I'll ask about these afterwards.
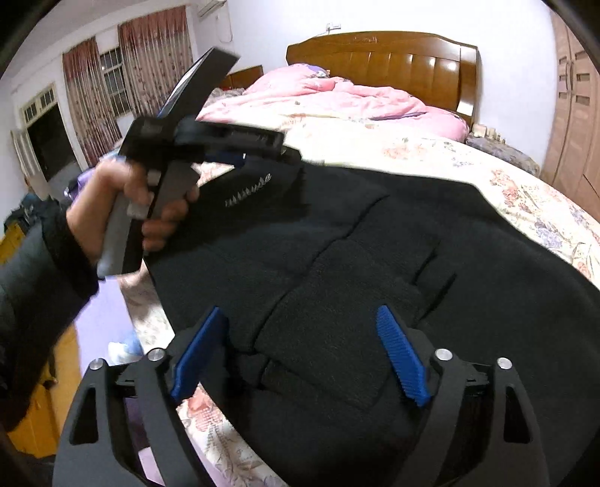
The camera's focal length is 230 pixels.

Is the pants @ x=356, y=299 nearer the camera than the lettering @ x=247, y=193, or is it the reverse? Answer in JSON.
{"estimate": "pants"}
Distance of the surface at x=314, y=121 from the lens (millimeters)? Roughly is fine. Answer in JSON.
{"estimate_mm": 552}
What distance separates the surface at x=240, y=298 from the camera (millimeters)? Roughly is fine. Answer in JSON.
{"estimate_mm": 133}
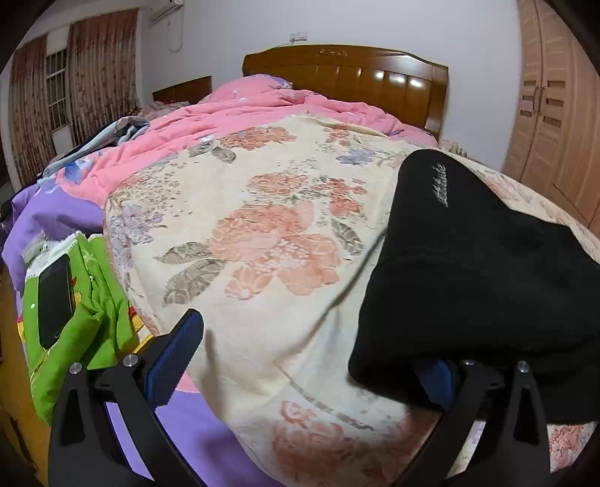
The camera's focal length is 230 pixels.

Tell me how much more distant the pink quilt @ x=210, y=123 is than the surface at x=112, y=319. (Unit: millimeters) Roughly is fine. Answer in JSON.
{"estimate_mm": 571}
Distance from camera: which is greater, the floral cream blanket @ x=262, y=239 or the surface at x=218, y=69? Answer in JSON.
{"estimate": "surface at x=218, y=69"}
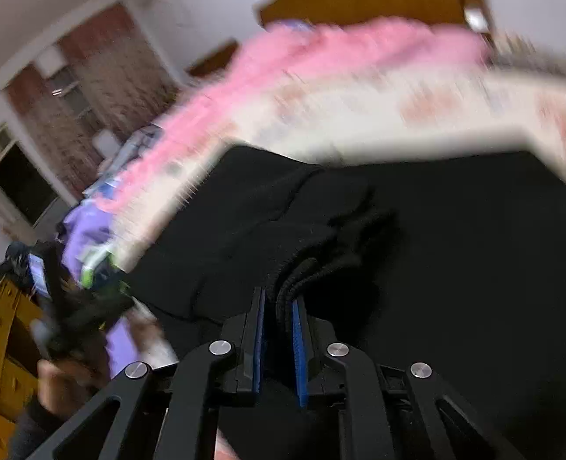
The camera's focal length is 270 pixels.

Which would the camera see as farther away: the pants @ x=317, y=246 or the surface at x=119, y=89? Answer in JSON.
{"estimate": "surface at x=119, y=89"}
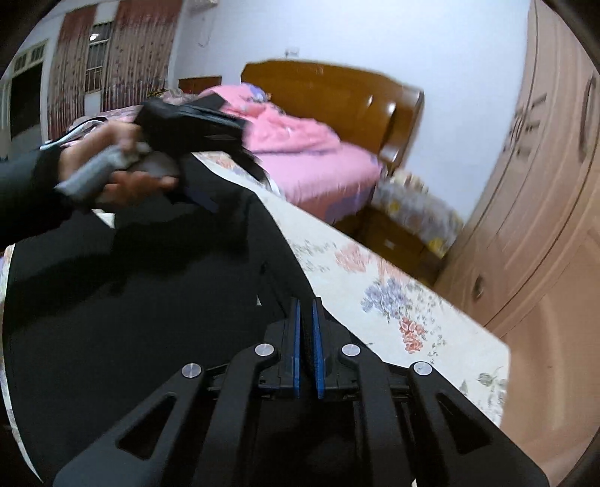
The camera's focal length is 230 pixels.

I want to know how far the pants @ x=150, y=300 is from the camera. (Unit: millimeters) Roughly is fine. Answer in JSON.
{"estimate_mm": 172}
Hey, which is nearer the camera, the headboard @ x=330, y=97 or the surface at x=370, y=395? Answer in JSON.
{"estimate": "surface at x=370, y=395"}
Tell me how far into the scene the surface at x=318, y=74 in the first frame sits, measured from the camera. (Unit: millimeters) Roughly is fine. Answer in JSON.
{"estimate_mm": 1466}
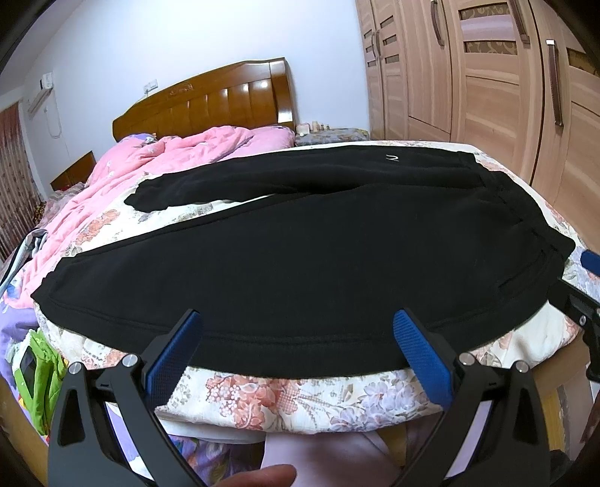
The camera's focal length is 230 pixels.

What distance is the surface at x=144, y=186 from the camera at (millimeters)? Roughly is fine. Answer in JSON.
{"estimate_mm": 563}
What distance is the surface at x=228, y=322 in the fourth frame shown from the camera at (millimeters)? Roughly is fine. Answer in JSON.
{"estimate_mm": 177}
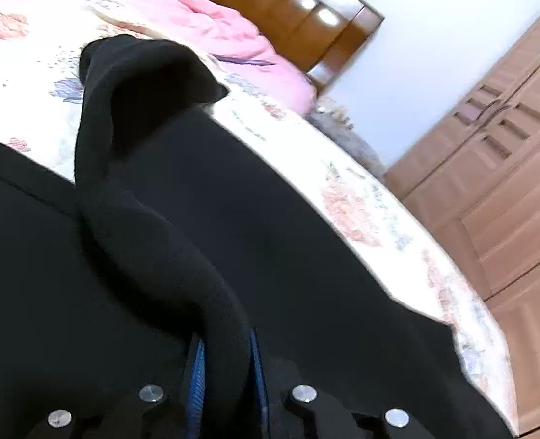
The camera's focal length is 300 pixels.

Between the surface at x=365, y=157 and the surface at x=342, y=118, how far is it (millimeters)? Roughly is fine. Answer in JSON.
{"estimate_mm": 324}
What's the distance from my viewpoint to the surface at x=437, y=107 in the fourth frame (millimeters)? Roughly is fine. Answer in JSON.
{"estimate_mm": 1151}
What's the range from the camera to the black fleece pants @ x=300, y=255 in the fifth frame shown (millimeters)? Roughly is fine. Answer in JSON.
{"estimate_mm": 247}
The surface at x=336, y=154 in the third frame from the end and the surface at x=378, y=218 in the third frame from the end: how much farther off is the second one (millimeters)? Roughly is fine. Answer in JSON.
{"estimate_mm": 225}
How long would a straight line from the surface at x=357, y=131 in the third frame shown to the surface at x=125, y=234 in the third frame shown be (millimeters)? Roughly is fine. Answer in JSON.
{"estimate_mm": 426}
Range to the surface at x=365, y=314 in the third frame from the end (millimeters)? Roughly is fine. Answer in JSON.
{"estimate_mm": 233}
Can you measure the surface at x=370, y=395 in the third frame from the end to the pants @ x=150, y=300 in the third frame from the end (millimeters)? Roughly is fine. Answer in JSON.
{"estimate_mm": 195}
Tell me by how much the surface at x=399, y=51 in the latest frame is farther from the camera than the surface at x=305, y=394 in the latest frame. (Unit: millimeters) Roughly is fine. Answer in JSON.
{"estimate_mm": 1362}
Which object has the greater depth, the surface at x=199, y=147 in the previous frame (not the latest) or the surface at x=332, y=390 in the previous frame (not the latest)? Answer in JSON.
{"estimate": "surface at x=199, y=147 in the previous frame (not the latest)"}
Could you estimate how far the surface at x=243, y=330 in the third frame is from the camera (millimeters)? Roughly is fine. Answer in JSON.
{"estimate_mm": 92}
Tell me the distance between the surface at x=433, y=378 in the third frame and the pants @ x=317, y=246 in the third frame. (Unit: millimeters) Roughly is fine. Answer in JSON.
{"estimate_mm": 91}
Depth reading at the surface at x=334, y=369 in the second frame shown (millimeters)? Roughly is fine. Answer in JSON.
{"estimate_mm": 109}
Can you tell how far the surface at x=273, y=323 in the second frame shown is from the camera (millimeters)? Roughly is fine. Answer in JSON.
{"estimate_mm": 126}
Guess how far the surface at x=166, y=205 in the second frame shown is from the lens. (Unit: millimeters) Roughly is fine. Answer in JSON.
{"estimate_mm": 199}
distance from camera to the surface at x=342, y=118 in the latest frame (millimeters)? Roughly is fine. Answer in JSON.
{"estimate_mm": 1685}
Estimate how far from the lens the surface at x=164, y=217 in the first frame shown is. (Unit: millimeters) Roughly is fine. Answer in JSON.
{"estimate_mm": 176}
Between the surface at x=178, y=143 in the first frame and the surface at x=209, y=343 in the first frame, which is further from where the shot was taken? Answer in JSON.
{"estimate": "surface at x=178, y=143 in the first frame"}
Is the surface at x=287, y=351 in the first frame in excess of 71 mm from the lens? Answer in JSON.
{"estimate": true}
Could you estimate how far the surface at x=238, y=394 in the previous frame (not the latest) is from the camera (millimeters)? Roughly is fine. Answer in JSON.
{"estimate_mm": 154}
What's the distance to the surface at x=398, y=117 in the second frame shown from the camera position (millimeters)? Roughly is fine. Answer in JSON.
{"estimate_mm": 1373}
